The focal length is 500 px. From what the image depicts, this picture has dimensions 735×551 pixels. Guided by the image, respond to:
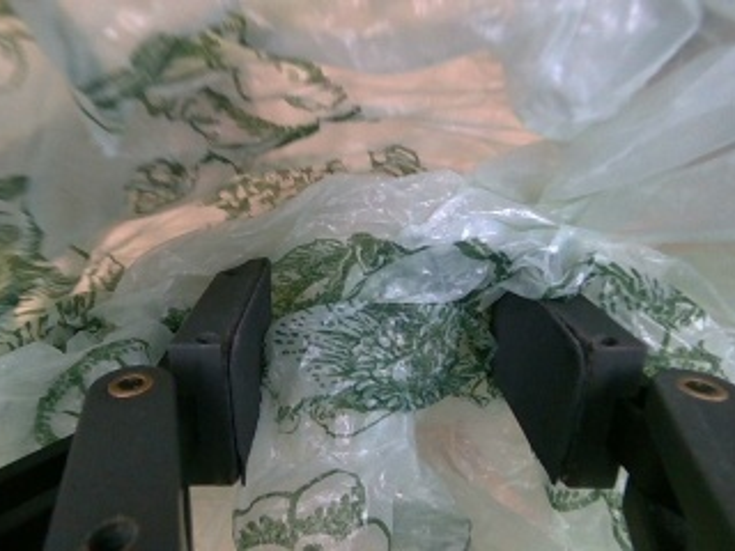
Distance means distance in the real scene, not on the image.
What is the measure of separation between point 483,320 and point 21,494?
8.2 centimetres

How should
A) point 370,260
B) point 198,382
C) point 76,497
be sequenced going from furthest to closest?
point 370,260 > point 198,382 > point 76,497

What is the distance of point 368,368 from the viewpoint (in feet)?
0.317

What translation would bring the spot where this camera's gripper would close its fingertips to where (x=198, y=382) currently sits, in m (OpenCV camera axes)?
(-0.029, 0.009, -0.039)

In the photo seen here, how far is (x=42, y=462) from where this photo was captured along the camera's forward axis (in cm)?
6.4

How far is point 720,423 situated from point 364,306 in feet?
0.185

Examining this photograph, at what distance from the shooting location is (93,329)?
0.103m

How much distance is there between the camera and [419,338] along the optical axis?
9.9 cm

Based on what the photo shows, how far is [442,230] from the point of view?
9.6cm

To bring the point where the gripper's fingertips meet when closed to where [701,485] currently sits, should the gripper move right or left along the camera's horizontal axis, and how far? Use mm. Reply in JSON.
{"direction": "right", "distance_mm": 35}

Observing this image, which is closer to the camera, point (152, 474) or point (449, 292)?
point (152, 474)

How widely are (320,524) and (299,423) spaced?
0.019 m

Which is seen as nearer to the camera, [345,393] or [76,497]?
[76,497]

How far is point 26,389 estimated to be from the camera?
0.097 m

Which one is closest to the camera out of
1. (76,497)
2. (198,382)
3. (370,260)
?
(76,497)

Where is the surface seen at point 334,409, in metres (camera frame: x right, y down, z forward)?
(-0.007, 0.027, 0.098)

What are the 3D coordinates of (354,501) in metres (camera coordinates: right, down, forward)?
(-0.003, 0.043, 0.095)

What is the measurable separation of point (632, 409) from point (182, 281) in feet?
0.302

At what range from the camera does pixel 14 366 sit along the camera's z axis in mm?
98

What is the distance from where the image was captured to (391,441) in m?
0.099

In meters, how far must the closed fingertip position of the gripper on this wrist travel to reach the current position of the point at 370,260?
0.021

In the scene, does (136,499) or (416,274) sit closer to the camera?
(136,499)

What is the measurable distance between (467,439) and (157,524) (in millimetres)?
79

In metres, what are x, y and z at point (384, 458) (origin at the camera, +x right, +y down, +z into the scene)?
(0.003, 0.036, 0.098)

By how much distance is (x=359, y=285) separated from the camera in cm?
9.7
